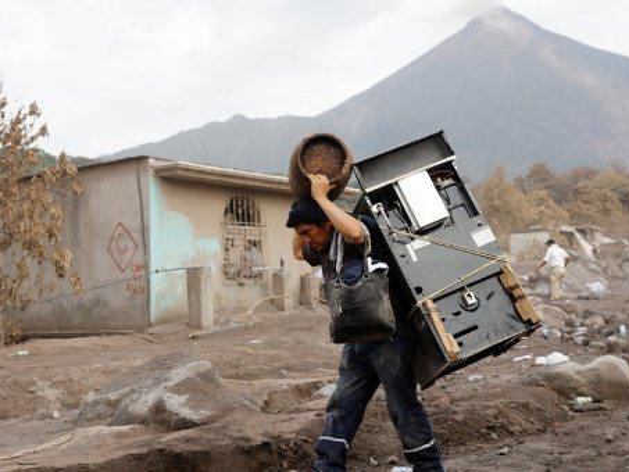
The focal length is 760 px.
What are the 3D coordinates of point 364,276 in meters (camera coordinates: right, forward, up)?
(0.21, 3.25, -0.17)

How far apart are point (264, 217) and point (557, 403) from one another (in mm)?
9976

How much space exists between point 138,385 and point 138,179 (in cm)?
785

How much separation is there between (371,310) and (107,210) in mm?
10661

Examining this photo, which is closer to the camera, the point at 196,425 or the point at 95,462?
the point at 95,462

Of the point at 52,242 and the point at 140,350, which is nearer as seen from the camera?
the point at 140,350

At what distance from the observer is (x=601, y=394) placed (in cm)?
580

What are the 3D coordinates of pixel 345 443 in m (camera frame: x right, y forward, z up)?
(0.14, 3.40, -0.93)

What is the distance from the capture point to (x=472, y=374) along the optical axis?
735 cm

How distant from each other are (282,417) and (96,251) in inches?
360

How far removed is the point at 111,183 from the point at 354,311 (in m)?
10.6

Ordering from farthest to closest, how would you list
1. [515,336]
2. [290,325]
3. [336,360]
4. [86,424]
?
[290,325] > [336,360] > [86,424] > [515,336]

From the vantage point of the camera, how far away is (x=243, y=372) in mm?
8369

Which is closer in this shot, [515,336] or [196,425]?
[515,336]

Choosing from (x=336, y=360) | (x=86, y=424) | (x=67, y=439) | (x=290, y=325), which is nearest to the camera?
(x=67, y=439)

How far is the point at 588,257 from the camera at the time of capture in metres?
31.6

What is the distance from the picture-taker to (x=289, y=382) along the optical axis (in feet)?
20.6

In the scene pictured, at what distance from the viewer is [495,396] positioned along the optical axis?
5566 millimetres

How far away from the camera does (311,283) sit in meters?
15.8

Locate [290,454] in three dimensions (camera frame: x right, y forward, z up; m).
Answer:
(-0.13, 4.36, -1.25)

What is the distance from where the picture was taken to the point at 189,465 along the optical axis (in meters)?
3.97

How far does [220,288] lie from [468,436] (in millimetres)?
9441

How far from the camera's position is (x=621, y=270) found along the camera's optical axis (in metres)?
30.7
